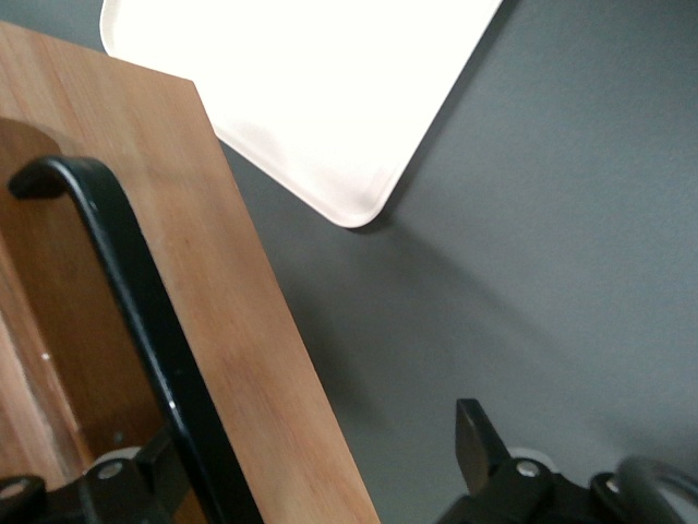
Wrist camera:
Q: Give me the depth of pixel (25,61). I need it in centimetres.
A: Approximately 15.0 centimetres.
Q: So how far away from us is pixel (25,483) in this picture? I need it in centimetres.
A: Approximately 9.2 centimetres.
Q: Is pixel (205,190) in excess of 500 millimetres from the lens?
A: Nope.
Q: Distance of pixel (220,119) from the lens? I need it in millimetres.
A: Approximately 414 millimetres.
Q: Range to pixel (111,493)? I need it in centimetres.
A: Approximately 8.8 centimetres.
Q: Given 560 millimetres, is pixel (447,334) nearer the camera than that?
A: Yep.
